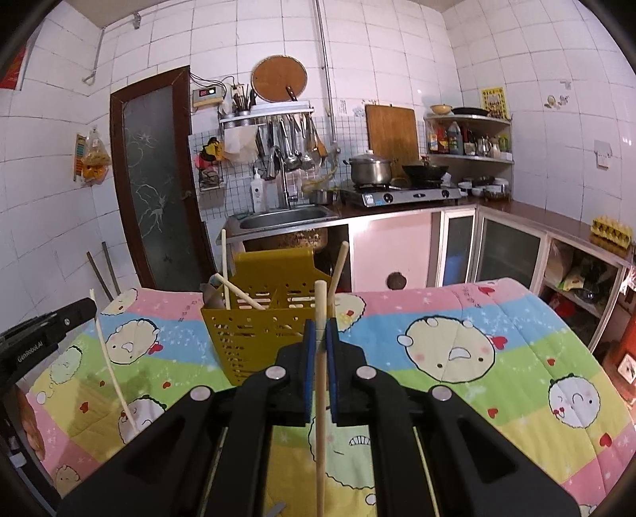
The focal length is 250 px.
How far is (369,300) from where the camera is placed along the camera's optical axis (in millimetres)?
451

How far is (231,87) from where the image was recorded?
47.29 inches

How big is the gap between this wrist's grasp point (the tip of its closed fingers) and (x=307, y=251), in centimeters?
18.2

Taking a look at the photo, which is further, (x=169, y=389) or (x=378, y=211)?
(x=378, y=211)

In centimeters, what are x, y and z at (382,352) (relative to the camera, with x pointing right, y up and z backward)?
(9.2, -13.3, -33.2)

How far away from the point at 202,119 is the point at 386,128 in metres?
1.278

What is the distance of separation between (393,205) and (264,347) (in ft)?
3.821

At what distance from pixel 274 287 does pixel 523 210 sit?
162.7 cm

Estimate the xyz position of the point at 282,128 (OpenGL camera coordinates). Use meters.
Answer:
(-0.227, 0.819, -1.350)

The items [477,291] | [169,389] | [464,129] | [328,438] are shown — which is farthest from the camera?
[464,129]

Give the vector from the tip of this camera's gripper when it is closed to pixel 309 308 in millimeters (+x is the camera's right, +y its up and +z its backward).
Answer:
(-11, -11, -112)

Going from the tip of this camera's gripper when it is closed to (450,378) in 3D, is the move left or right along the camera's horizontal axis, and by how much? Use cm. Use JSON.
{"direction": "right", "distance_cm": 16.9}

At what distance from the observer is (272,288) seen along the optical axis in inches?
12.61

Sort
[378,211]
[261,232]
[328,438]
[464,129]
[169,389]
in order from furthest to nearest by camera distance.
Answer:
[464,129], [378,211], [261,232], [169,389], [328,438]

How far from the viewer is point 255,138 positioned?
129.0 centimetres

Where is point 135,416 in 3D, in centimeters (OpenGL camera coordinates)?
(-25.9, -22.0, -21.8)

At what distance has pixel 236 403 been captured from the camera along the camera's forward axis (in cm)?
6.0

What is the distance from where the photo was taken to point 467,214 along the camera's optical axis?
51.87 inches

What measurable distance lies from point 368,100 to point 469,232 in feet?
3.772

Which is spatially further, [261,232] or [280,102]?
[280,102]

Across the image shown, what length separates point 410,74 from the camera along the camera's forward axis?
4.753 ft

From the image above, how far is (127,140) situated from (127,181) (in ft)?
0.974

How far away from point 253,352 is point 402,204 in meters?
1.199

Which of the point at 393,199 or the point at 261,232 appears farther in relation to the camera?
the point at 393,199

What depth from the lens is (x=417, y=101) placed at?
1544mm

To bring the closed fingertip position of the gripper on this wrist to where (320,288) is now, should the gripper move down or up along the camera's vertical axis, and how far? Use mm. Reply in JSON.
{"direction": "up", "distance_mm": 21}

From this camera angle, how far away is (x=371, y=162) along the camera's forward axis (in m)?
1.247
